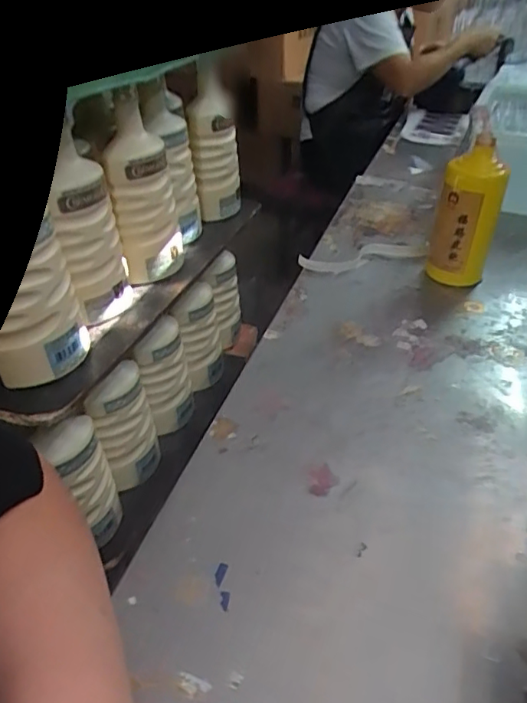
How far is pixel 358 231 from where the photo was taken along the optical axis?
854mm

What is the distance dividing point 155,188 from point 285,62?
1304mm

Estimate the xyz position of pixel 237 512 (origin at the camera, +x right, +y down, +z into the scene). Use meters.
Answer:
(-0.022, 0.136, 0.468)

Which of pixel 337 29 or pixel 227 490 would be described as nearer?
pixel 227 490

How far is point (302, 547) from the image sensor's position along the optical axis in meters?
0.446

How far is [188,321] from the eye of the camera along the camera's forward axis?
860 mm

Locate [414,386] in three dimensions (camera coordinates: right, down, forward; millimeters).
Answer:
(166, 38, 609)

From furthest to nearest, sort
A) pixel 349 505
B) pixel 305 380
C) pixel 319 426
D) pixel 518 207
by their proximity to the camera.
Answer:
pixel 518 207 → pixel 305 380 → pixel 319 426 → pixel 349 505

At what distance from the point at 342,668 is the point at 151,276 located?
1.658 ft

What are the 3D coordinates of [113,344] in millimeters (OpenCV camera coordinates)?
(-170, -7, 631)

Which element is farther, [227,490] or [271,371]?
[271,371]

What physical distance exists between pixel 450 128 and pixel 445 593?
3.034ft

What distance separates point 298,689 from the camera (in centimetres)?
36.3

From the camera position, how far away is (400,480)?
505 millimetres

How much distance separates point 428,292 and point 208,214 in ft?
1.123

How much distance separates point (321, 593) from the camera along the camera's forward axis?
1.367 ft

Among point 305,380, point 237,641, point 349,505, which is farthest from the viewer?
point 305,380

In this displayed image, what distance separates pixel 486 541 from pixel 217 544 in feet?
0.731

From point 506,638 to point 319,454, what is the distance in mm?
209

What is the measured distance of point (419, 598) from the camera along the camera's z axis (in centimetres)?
41.7

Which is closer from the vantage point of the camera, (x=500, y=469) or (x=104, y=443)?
(x=500, y=469)

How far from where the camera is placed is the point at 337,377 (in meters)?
0.618

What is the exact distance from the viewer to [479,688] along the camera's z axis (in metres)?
0.367
